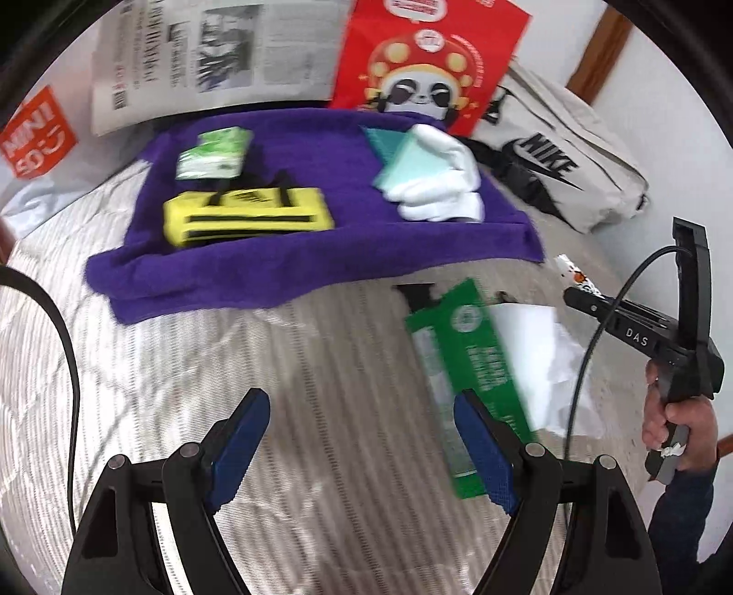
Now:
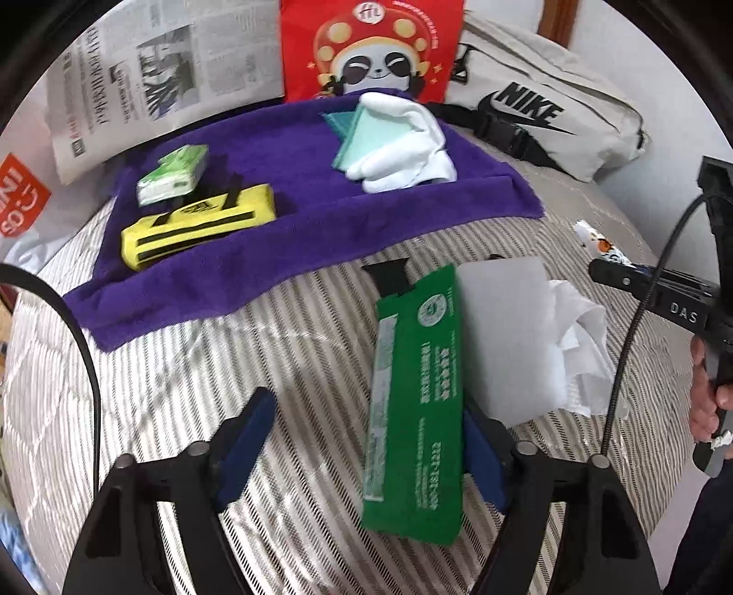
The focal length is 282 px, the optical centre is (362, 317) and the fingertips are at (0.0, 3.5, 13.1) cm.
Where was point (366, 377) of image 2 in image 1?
[395, 386]
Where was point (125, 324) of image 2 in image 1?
[153, 300]
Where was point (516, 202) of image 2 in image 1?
[525, 247]
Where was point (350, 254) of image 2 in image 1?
[390, 272]
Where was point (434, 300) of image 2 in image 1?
[468, 310]
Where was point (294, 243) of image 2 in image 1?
[347, 254]
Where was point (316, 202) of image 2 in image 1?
[364, 218]
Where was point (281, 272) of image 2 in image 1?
[328, 278]
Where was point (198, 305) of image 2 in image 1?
[240, 295]
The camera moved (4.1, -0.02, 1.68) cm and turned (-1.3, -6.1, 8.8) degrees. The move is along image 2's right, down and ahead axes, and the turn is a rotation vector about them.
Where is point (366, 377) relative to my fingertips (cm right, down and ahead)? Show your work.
Same point in image 1: (395, 386)
Lens distortion: small
Without the rotation = (395, 386) rotated by (1.3, 6.1, -8.8) degrees = (436, 372)
Shift in x = 436 - 366 = 70 px
Pixels from centre = 436 - 362 = 74 px
Depth = (focal length * move right - pixels from centre * move ahead) / shift = (282 * 4.1 - 74 * 1.68) / 70 = (1156.2 - 124.32) / 70 = 1031.88 / 70 = 14.7 cm
Right of the camera = (x - centre x) * depth / focal length = (366 - 362) * 14.7 / 282 = 0.2 cm
Down from the camera = (y - centre y) * depth / focal length = (377 - 317) * 14.7 / 282 = 3.1 cm
Offset = (right, down, depth) - fingertips = (0.2, 3.1, 14.7) - (0.0, 3.5, 13.1) = (0.2, -0.4, 1.6) cm
Would the fingertips close on that exact spot? no
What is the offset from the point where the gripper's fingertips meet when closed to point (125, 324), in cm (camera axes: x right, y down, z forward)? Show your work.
Same point in image 1: (153, 300)
Lens distortion: too large to triangulate
Depth ≈ 13.2 cm
Right of the camera ≈ -15.0 cm
Down from the camera ≈ 0.4 cm
Offset = (right, down, depth) - fingertips = (-15.0, 0.4, 13.2) - (0.0, 3.5, 13.1) = (-15.0, -3.1, 0.1) cm
Would the fingertips close on that exact spot? no
